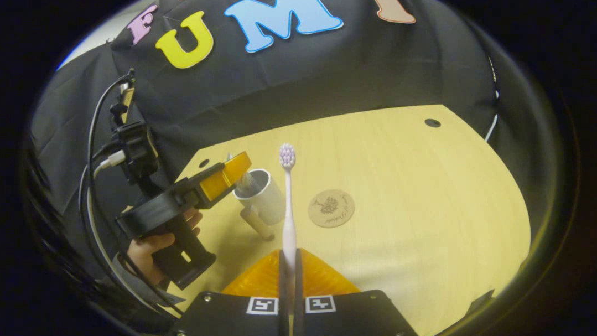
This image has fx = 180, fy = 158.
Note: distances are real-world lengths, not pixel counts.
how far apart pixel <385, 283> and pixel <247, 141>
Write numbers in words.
seventy centimetres
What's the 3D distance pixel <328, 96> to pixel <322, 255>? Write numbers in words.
fifty-six centimetres
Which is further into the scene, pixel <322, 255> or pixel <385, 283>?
pixel <322, 255>
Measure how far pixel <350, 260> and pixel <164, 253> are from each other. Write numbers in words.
twenty-six centimetres
